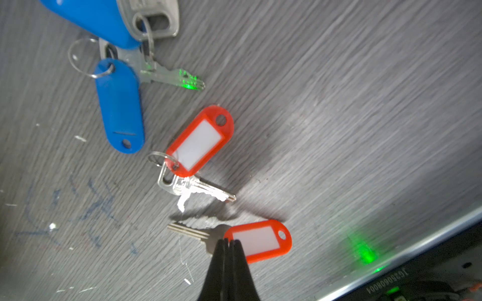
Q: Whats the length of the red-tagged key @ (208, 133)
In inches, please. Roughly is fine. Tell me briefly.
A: My estimate is 2 inches.
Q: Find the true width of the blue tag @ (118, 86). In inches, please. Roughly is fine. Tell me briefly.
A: About 1 inch.
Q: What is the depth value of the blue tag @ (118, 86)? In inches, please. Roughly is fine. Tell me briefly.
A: It's 3 inches away.
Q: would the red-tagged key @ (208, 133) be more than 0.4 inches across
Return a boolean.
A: true
